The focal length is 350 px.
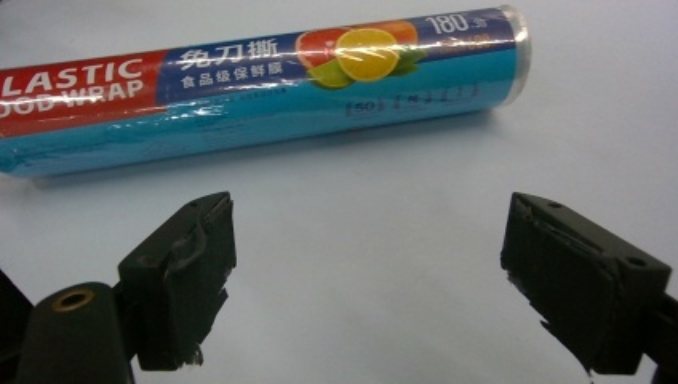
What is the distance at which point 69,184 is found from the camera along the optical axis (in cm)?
19.9

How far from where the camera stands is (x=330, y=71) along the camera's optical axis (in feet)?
0.578

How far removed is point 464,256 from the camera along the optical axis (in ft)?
0.576

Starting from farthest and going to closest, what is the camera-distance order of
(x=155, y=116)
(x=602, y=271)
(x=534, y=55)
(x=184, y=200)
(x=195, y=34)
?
(x=195, y=34) → (x=534, y=55) → (x=184, y=200) → (x=155, y=116) → (x=602, y=271)

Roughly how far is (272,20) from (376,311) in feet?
0.828

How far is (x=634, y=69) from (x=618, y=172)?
4.09 inches

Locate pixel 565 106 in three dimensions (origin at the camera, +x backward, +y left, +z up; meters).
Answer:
(-0.231, -0.152, 0.057)

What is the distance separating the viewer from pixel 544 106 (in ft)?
0.759

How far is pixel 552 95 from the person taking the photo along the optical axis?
0.777 feet

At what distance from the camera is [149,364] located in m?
0.066

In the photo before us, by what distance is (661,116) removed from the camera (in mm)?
227

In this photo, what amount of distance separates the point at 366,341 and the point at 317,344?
0.072ft

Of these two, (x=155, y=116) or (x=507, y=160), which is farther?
(x=507, y=160)

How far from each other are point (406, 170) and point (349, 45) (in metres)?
0.076

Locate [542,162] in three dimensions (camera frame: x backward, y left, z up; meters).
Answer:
(-0.207, -0.122, 0.017)

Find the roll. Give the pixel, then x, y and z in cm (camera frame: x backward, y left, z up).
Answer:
(256, 88), at (-17.5, 4.1, 5.2)

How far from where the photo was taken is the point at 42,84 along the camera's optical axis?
0.168m

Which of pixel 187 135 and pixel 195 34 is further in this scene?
pixel 195 34
